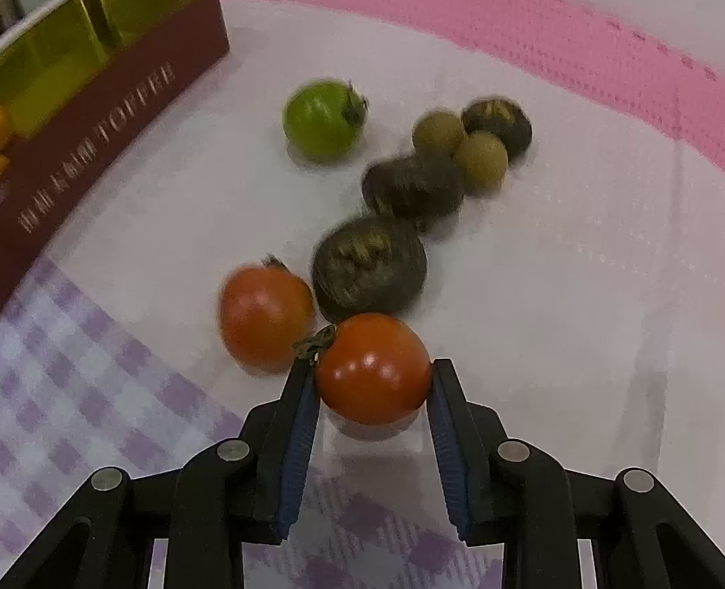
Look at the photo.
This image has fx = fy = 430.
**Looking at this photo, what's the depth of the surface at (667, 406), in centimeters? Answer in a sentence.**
The z-distance from the camera to the surface at (667, 406) is 13.4 cm.

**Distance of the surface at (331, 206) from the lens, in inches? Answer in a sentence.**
Relative to the camera, the surface at (331, 206) sits at a depth of 7.0 in.

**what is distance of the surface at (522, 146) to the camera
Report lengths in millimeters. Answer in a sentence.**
From where the picture was taken, the surface at (522, 146) is about 179 mm away.

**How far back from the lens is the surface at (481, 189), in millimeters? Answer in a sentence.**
Measured from the camera, the surface at (481, 189) is 174 mm away.

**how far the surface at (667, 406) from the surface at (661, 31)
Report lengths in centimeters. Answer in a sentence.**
In the real scene, the surface at (667, 406) and the surface at (661, 31) are separated by 32.8 cm, point to point.

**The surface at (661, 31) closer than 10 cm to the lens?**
no

